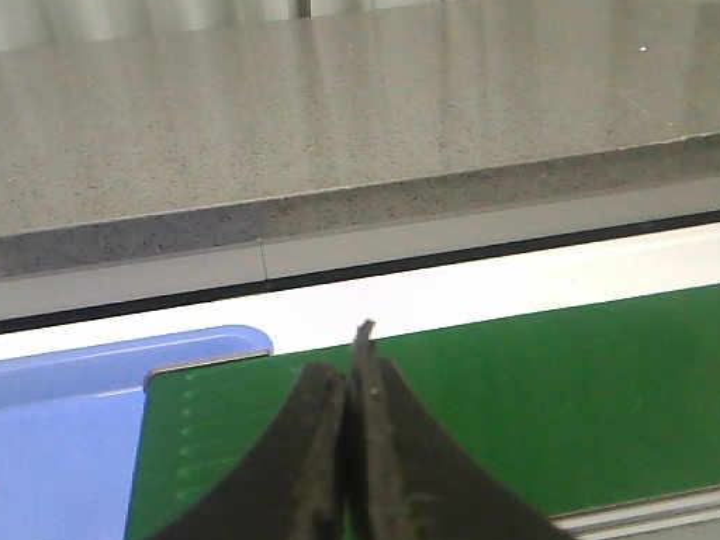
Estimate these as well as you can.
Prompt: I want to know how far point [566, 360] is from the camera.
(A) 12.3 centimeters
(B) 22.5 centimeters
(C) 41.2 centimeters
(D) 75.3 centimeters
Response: C

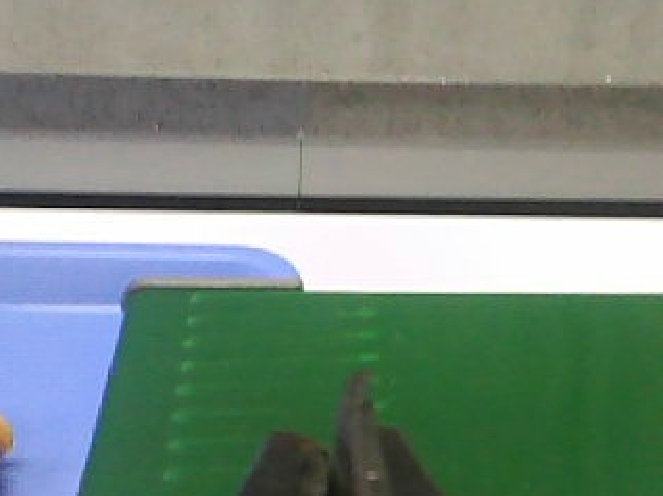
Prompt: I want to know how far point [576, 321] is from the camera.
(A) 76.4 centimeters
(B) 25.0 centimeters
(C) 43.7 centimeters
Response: C

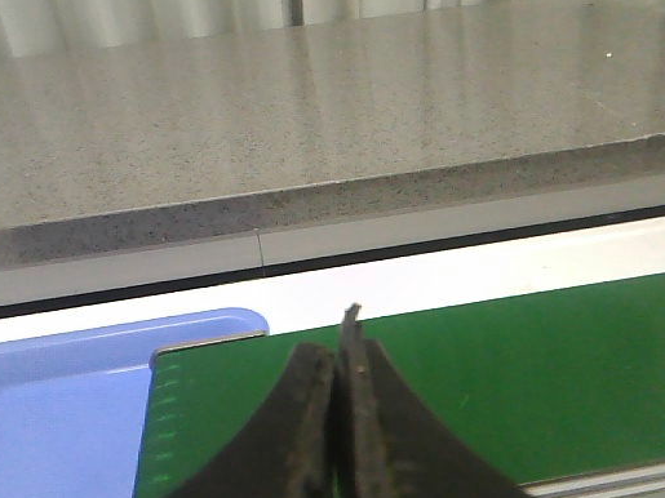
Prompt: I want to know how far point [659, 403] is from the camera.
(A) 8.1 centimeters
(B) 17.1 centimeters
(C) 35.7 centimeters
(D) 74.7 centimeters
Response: C

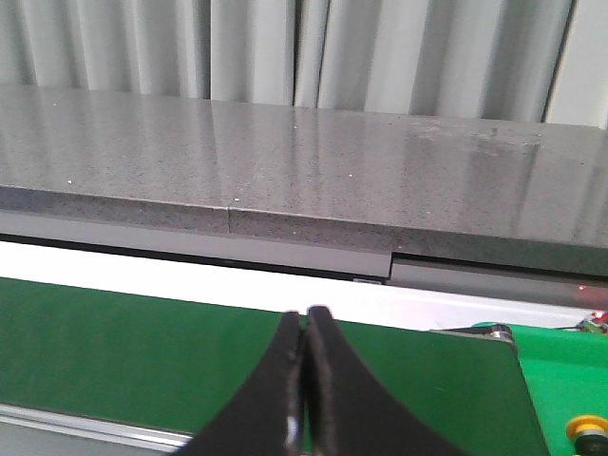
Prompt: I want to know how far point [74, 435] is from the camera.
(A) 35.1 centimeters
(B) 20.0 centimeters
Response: A

